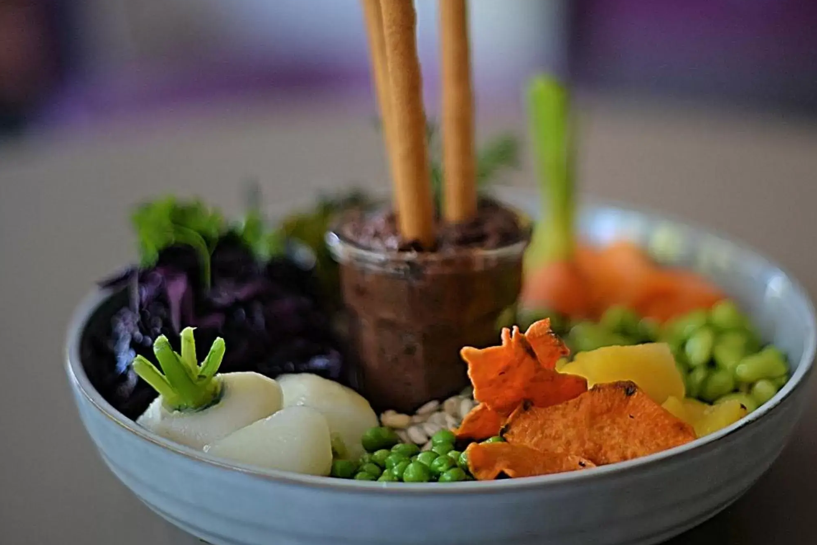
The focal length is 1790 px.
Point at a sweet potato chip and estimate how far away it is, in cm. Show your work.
Location: (598, 424)
Edges: (501, 432), (691, 427)
Size in the image = √((691 − 501)² + (432 − 427)²) = 190 px
Physical size ≈ 5.1 cm
Depth = focal length × physical size / size in the image = 1790 × 5.1 / 190 = 48.0 cm
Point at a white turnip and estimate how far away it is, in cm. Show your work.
Location: (202, 395)
Edges: (135, 372), (279, 409)
Size in the image = √((279 − 135)² + (409 − 372)²) = 149 px
Physical size ≈ 4.1 cm
Depth = focal length × physical size / size in the image = 1790 × 4.1 / 149 = 49.3 cm
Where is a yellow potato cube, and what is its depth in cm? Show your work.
Location: (632, 369)
Edges: (565, 365), (683, 377)
Size in the image = √((683 − 565)² + (377 − 365)²) = 119 px
Physical size ≈ 3.4 cm
Depth = focal length × physical size / size in the image = 1790 × 3.4 / 119 = 51.1 cm
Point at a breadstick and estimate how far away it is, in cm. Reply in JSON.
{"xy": [402, 75], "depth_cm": 51.9}
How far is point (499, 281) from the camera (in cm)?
54.1
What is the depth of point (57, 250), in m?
0.717
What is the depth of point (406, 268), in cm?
52.9
